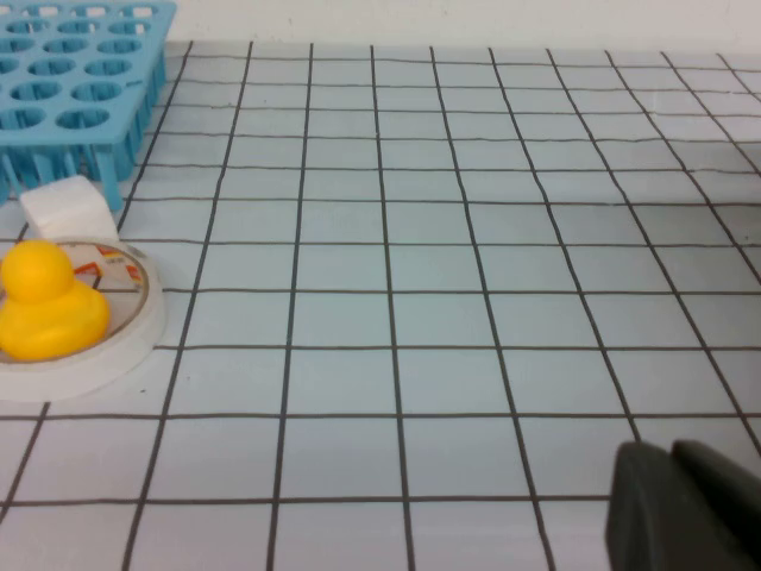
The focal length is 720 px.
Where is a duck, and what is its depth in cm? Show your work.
Location: (54, 315)
Edge pixels: (54, 244), (54, 357)
Span in pixels = 357 - 244 = 113 px
Real span ≈ 4.8 cm
Distance from the camera = focal length * real span / span in pixels = 720 * 4.8 / 113 = 30.6 cm
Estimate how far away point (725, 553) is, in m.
0.080
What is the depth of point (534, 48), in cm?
57.5
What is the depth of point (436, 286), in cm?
35.5
